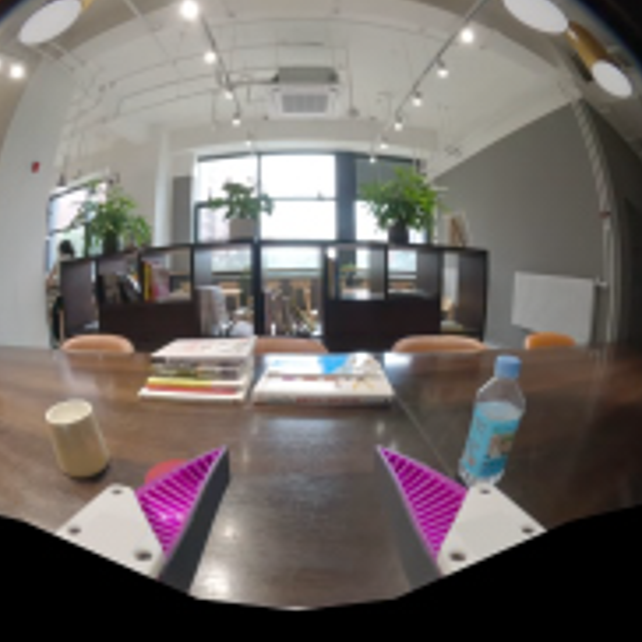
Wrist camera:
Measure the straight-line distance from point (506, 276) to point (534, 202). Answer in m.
1.20
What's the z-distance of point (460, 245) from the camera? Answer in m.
1.92
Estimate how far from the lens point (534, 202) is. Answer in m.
2.89
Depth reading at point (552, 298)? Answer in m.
2.74
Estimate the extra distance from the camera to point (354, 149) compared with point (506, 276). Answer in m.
1.94
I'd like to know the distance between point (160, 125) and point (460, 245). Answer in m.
5.86
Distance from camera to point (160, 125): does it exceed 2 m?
yep
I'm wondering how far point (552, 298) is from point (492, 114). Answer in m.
2.87
